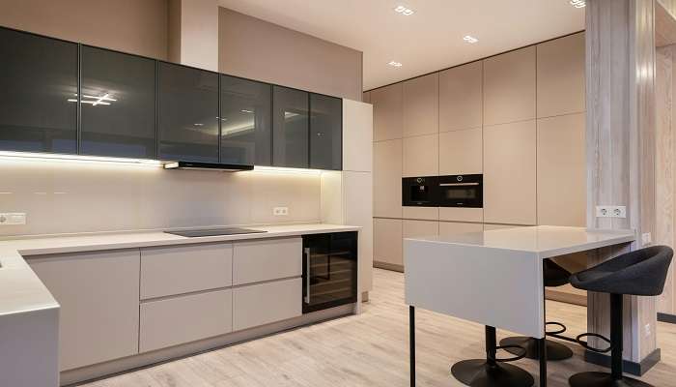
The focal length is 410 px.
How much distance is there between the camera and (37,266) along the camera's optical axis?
2303 millimetres

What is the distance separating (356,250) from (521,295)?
89.6 inches

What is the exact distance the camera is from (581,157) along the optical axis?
421cm

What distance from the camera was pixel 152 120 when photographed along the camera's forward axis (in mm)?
2982

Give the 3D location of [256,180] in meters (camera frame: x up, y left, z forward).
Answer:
(0.13, 0.79, 3.97)

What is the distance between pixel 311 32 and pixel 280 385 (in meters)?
3.40

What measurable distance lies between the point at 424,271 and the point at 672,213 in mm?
3042

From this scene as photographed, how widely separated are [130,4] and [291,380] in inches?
121

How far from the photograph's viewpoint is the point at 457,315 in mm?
2068

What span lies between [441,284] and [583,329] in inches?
88.4

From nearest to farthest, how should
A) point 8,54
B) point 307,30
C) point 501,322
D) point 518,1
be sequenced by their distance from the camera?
point 501,322 < point 8,54 < point 518,1 < point 307,30

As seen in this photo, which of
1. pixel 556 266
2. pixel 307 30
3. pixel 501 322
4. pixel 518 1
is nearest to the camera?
pixel 501 322

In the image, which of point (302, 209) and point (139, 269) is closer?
point (139, 269)

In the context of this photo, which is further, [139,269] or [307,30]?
[307,30]

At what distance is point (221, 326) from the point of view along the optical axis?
3074 mm

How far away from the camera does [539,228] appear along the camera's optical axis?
315 centimetres

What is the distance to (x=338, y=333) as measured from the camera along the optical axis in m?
3.48

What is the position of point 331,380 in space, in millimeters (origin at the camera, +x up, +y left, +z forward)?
(-1180, 40, 2576)

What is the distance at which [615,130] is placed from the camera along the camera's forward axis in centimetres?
282

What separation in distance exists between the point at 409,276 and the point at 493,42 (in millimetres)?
3408

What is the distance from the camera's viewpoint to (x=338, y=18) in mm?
3953

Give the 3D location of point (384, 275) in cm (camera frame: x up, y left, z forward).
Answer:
(-118, -68, 592)

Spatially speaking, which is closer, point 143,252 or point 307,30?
point 143,252
